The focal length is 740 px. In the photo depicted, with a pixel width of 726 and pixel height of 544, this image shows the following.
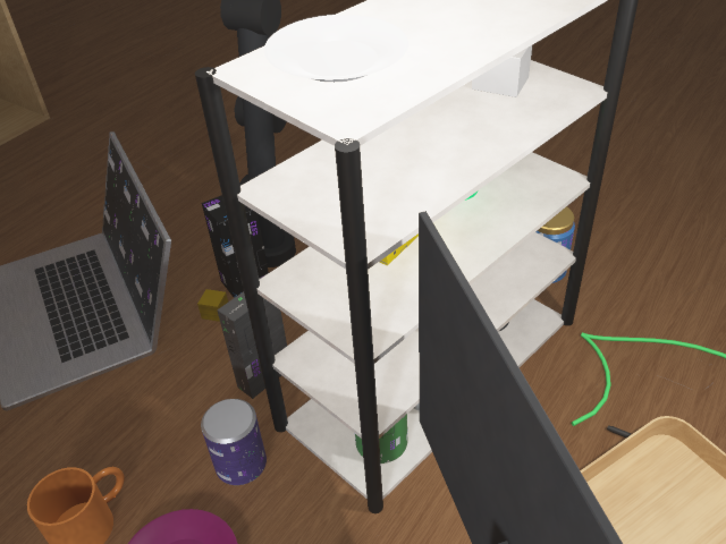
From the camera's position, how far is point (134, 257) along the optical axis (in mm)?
1287

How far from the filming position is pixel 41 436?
113.9 cm

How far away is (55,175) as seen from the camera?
5.446ft

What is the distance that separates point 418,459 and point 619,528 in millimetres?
287

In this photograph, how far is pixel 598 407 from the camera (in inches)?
43.73

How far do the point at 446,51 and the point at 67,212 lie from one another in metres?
1.07

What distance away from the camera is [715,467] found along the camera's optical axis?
1.02 meters

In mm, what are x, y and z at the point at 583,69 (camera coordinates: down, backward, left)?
(-528, -1905, -575)

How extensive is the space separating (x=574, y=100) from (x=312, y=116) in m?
0.43

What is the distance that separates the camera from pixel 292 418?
112.7cm

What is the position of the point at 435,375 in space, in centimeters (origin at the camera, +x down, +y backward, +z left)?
(11.4, -80.7, -7.9)

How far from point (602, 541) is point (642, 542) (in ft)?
1.83

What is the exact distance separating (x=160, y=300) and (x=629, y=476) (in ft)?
2.47

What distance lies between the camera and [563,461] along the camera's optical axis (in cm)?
50.5

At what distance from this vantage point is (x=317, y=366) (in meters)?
1.01

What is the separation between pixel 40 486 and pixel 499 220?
69.8 cm

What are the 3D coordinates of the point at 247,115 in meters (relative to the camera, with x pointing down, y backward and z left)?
(-0.258, -1.226, 0.189)

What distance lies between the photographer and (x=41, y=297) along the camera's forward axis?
4.432 ft
